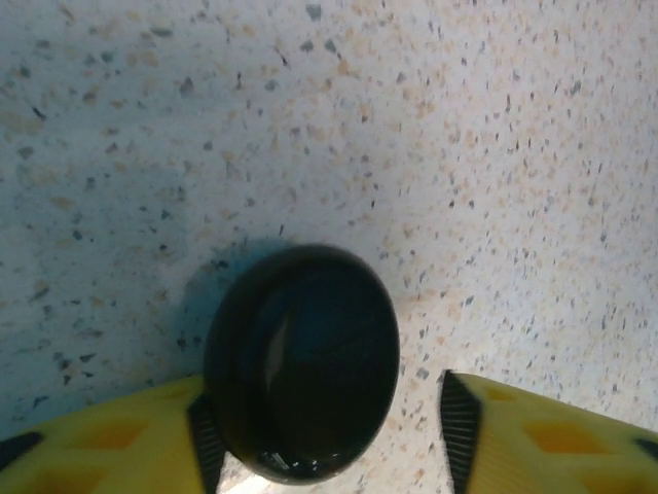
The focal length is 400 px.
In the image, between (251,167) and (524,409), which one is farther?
(251,167)

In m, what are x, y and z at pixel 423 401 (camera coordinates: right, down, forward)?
(0.029, 0.048, 0.124)

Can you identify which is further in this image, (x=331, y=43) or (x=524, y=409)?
(x=331, y=43)

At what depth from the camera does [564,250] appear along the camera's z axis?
152mm

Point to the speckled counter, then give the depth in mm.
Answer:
(494, 154), 131 mm

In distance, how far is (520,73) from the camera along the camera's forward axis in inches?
5.33

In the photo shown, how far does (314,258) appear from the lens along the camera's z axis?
8.4 centimetres

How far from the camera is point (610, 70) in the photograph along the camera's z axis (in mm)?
159

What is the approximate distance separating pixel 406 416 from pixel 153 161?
0.099m

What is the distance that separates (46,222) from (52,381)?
0.032 metres

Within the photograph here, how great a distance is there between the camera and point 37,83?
7.5 centimetres

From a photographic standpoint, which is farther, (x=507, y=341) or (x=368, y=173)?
(x=507, y=341)

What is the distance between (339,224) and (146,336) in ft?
0.175

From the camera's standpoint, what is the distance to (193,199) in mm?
89

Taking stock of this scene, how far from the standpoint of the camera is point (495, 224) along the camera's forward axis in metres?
0.134

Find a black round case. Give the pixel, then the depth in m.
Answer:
(301, 360), 0.077 m

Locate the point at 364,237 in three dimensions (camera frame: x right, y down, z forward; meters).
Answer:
(0.010, -0.003, 0.110)

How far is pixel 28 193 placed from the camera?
0.075 meters

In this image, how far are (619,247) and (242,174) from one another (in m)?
0.164
